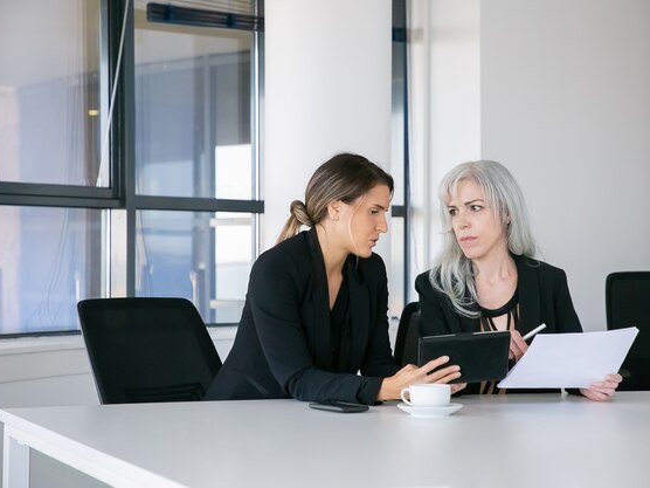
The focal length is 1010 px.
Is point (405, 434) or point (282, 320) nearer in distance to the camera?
point (405, 434)

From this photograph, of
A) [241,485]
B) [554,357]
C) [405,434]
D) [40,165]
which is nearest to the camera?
[241,485]

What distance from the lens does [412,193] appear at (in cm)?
579

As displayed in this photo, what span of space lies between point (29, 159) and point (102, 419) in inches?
96.4

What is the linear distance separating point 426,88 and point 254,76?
0.97 m

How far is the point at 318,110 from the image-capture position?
4.25m

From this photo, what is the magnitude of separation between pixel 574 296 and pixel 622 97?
47.3 inches

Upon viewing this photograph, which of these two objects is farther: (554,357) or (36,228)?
(36,228)

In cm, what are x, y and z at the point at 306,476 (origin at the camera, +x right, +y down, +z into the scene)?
(-3, 39, 172)

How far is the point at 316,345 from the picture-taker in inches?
111

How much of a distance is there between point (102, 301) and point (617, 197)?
369cm

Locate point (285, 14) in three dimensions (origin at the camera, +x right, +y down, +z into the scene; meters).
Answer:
(-0.17, -0.97, 4.27)

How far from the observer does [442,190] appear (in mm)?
3218

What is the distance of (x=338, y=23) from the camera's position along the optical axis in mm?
4254

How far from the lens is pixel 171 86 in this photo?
5.10 metres

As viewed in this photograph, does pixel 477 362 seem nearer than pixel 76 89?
Yes

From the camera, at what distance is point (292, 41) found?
14.0 ft

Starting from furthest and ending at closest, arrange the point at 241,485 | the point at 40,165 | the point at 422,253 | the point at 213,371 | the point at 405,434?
the point at 422,253 → the point at 40,165 → the point at 213,371 → the point at 405,434 → the point at 241,485

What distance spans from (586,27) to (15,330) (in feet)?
11.4

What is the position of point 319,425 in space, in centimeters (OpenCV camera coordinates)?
(-1, 41, 228)

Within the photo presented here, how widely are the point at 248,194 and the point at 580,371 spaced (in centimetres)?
301

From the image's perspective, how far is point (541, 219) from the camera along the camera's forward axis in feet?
18.0

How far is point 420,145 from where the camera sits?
5703 mm
